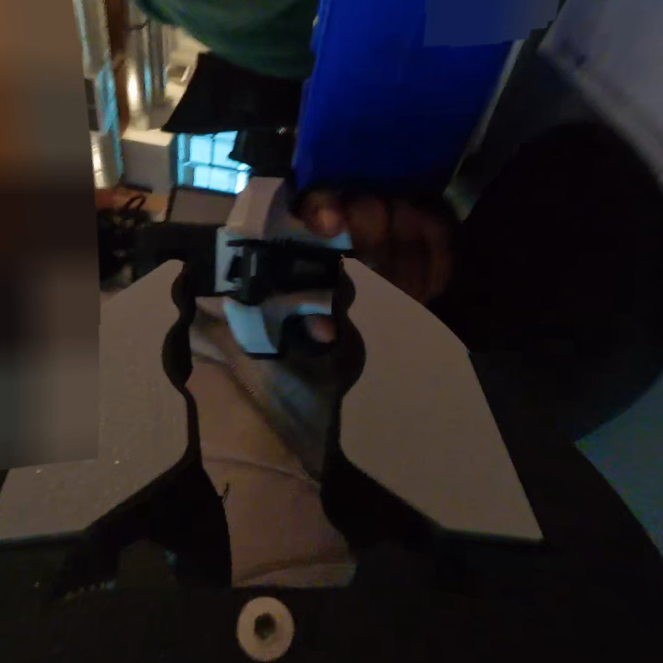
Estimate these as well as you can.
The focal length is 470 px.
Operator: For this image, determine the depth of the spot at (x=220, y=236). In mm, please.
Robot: 274 mm.
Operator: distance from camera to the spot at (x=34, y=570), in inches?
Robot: 2.2 in.
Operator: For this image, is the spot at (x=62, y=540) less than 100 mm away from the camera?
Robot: Yes.
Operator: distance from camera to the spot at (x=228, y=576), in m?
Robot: 0.214 m.
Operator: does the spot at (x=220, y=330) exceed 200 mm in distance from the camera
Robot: Yes.
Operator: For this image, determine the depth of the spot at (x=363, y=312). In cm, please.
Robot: 10.5 cm.
